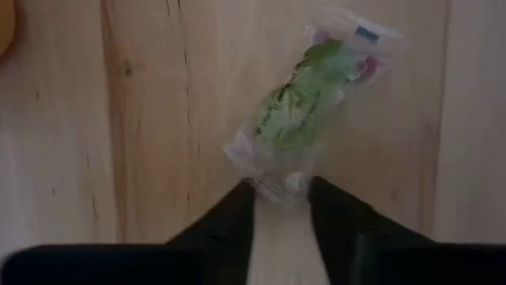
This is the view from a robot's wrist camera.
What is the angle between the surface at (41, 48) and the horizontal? 0 deg
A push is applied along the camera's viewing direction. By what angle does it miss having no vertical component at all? 82 deg
